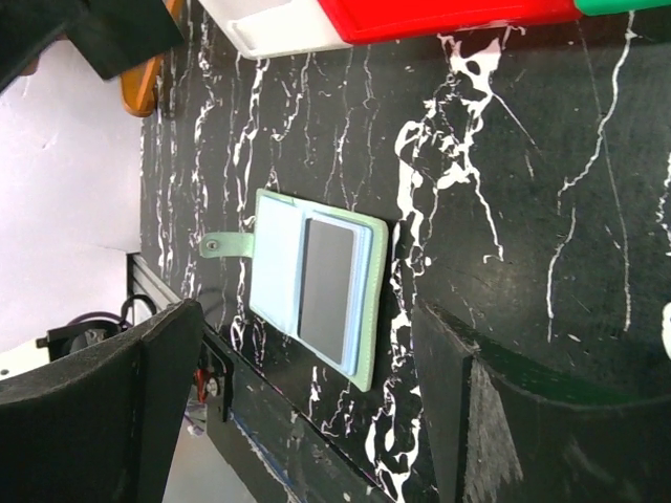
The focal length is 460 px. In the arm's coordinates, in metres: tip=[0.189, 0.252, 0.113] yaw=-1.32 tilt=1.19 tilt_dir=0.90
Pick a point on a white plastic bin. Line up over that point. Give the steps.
White plastic bin: pixel (269, 26)
Going straight down, the gripper lands at: (492, 290)
Error right in the image ≈ -0.127 m
Error up in the image ≈ 0.154 m
Image right, in the arm's axes = (cos(yaw), sin(yaw)) = (cos(-1.32), sin(-1.32)) = (0.248, -0.969)
Image up, in the arm's axes = (-sin(yaw), cos(yaw)) = (0.969, 0.248)
Move = error right × image right + error up × image up = -0.127 × (0.248, -0.969) + 0.154 × (0.969, 0.248) = (0.118, 0.161) m
New position = tip + move = (0.189, 0.252) + (0.118, 0.161) = (0.307, 0.413) m
Distance to move = √(0.118² + 0.161²) = 0.200 m
Lined up to begin with (within 0.02 m)? 0.200 ≥ 0.02, so no
